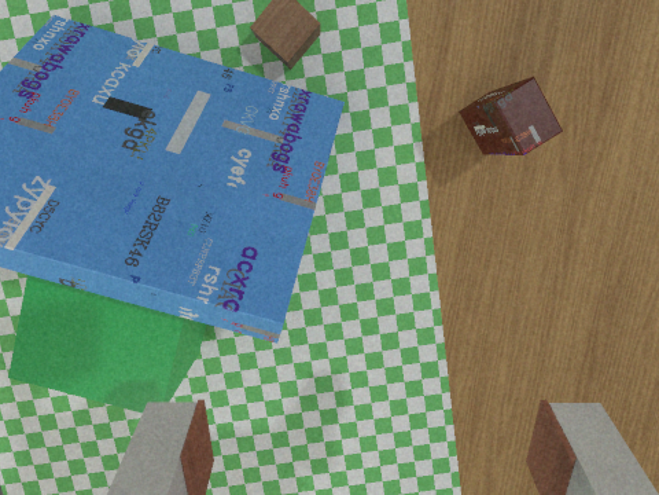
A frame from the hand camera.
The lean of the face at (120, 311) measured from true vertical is 90°.
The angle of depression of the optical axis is 79°.
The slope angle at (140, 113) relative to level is 46°.
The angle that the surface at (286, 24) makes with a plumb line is 90°.
